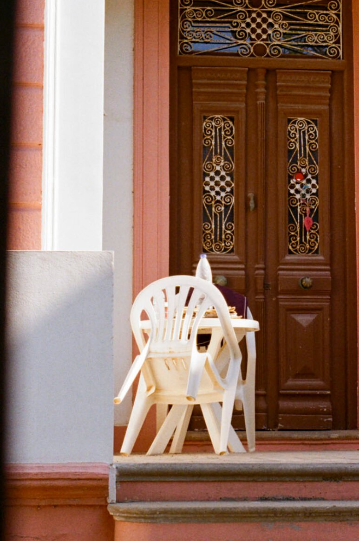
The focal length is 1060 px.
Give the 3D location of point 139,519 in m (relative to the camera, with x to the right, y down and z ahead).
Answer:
(-0.15, 0.93, 3.97)

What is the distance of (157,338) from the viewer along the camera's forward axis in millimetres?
5408

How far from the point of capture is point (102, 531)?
166 inches

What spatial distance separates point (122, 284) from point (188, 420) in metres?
0.97

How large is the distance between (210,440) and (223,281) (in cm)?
104

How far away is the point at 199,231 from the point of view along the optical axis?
6.77 m

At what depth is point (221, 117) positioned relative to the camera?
6.85 m

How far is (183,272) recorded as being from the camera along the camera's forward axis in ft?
22.1

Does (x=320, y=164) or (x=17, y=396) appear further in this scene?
(x=320, y=164)

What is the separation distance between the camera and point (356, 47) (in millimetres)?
6810

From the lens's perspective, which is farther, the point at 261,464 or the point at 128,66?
the point at 128,66

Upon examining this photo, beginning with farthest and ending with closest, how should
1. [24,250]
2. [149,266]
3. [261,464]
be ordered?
1. [149,266]
2. [24,250]
3. [261,464]

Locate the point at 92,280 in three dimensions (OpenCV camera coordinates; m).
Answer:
(-0.35, 0.04, 4.34)

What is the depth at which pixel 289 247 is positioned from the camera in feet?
22.5

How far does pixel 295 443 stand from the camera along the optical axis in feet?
20.8

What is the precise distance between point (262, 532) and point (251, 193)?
10.6ft

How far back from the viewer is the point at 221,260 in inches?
266

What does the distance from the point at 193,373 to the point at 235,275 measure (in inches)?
68.7

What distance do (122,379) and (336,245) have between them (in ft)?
5.46

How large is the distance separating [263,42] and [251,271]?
1491 mm

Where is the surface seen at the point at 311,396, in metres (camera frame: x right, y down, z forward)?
(0.84, 0.81, 6.71)

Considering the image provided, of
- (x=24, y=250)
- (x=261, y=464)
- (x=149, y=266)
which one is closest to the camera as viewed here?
(x=261, y=464)

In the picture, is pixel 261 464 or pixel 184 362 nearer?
pixel 261 464
